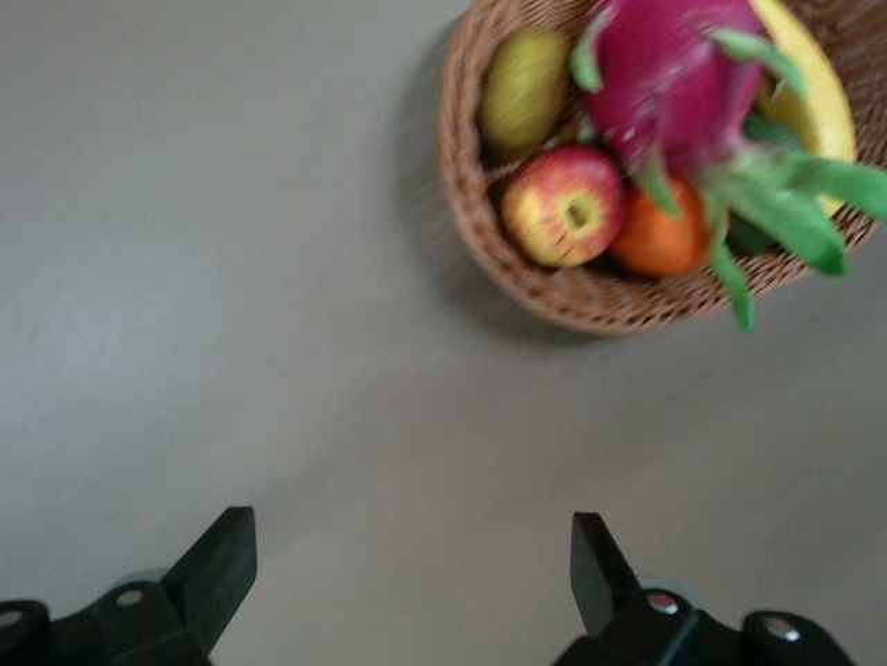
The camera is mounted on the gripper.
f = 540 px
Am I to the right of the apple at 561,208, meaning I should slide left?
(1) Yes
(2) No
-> 2
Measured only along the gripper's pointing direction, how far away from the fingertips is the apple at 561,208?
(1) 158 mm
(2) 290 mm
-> 1
